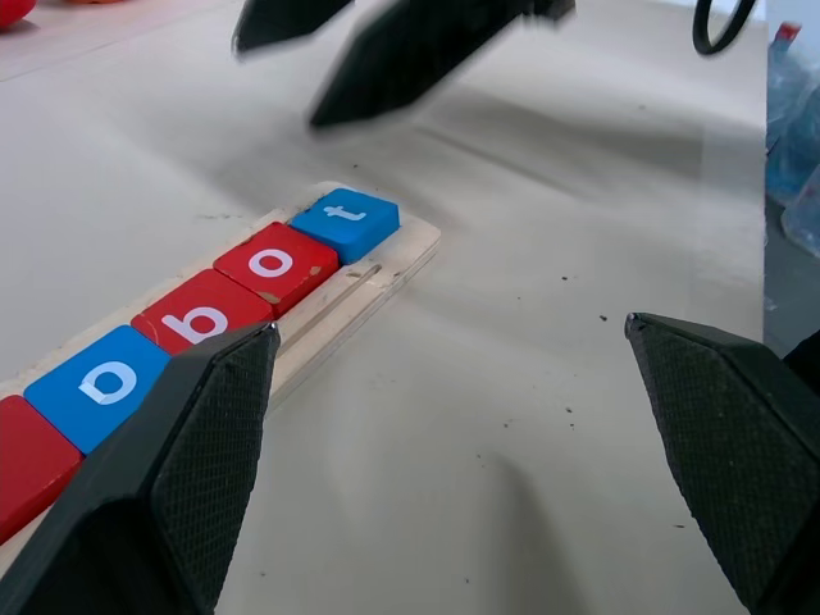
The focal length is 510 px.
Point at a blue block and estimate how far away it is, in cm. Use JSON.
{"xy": [90, 393], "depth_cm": 13.3}
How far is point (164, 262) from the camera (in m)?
0.185
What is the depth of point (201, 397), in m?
0.070
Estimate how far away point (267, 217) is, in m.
0.199
